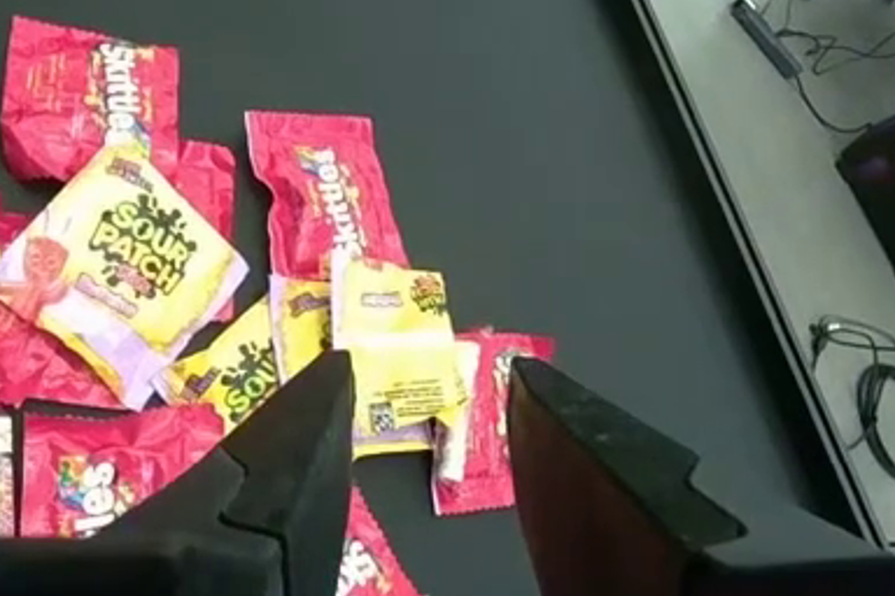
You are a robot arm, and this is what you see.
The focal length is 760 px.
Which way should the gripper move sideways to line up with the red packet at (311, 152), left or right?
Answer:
Left.
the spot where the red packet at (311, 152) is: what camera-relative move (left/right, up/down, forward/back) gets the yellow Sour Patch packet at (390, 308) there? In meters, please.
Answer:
0.04 m to the left, 0.07 m up, 0.03 m forward.
